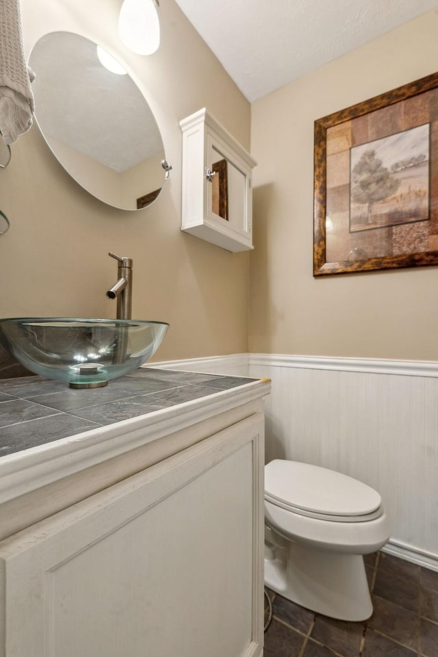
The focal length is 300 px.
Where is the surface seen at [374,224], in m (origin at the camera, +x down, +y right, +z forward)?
(-0.47, 0.70, 1.33)

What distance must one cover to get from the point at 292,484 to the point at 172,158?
130 cm

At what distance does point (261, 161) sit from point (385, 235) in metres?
0.81

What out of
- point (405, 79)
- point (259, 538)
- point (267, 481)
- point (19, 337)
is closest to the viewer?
point (19, 337)

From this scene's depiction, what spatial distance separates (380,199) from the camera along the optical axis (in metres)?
1.32

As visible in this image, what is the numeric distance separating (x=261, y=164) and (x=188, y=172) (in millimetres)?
692

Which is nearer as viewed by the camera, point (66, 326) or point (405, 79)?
point (66, 326)

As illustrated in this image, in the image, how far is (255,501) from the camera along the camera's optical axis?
0.65 m

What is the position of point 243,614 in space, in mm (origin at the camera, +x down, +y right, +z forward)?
(595, 52, 618)

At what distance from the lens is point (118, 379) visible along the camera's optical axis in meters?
0.70

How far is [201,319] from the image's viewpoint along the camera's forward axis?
132 centimetres

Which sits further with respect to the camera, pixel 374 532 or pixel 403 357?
pixel 403 357

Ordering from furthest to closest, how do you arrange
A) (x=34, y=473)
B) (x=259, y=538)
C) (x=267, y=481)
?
(x=267, y=481) → (x=259, y=538) → (x=34, y=473)

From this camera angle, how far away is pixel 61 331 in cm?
51

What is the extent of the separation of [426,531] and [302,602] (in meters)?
0.60

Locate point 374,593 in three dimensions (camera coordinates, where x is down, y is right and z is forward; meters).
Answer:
(0.95, 0.56, 1.06)

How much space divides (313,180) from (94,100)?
3.44 ft

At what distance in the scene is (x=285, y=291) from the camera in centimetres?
158

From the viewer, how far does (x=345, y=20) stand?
1.28 m

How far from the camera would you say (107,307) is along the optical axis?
92 cm

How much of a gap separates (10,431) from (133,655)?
327 millimetres

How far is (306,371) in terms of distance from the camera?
4.88ft

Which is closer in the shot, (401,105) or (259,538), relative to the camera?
(259,538)
